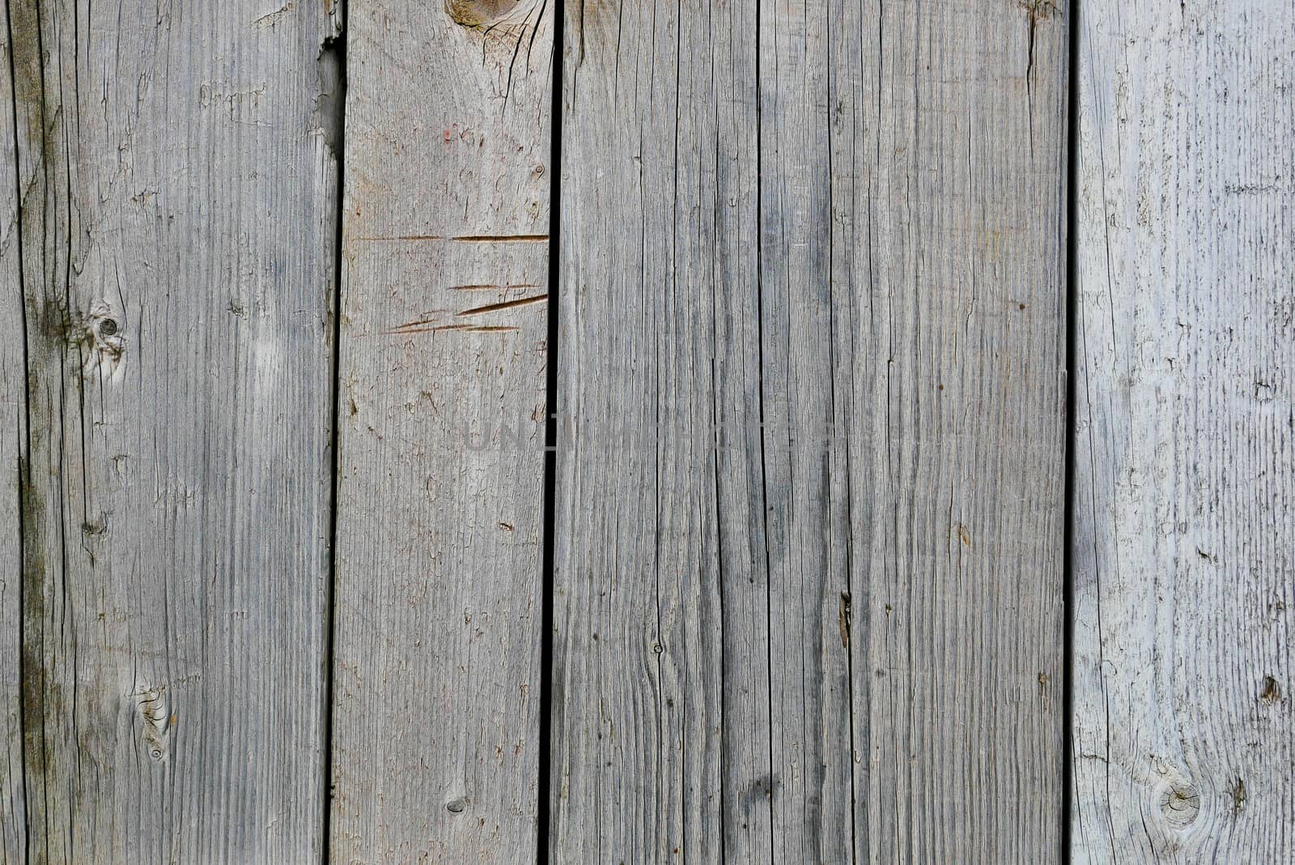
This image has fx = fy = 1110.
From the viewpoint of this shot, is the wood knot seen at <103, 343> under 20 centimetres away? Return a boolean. False
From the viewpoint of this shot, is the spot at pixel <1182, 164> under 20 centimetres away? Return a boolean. False
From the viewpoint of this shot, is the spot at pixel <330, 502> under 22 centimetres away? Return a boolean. False
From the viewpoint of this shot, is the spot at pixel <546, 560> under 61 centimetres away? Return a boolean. True
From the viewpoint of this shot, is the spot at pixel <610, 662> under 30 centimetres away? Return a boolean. False
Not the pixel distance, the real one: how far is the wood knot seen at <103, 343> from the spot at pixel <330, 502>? 9.2 centimetres.
